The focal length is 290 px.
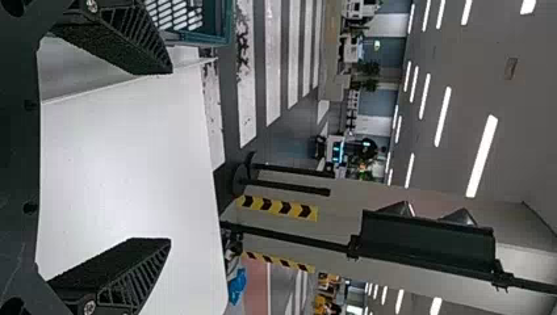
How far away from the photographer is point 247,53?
263.8 centimetres

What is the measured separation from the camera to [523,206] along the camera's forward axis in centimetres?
266.6

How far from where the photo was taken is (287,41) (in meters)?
3.775

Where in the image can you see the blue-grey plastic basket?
(230, 26)

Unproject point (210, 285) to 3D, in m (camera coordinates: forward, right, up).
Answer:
(0.801, -0.192, -0.366)

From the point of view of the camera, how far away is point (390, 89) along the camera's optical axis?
14.177m

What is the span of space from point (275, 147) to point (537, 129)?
9.117 feet

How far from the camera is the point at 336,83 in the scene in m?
6.746

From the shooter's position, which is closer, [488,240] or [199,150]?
[199,150]

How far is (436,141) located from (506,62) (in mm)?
2917

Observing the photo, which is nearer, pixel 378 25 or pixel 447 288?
pixel 447 288

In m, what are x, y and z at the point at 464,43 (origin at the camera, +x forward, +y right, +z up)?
(5.148, 3.388, 2.052)

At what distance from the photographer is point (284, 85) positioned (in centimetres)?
389.8

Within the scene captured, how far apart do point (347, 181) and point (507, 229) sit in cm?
144.0

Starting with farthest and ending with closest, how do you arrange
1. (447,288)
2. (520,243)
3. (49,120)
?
(447,288), (520,243), (49,120)

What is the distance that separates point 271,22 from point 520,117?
9.404ft

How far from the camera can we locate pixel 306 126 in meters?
5.701

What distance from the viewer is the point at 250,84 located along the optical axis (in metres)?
2.794
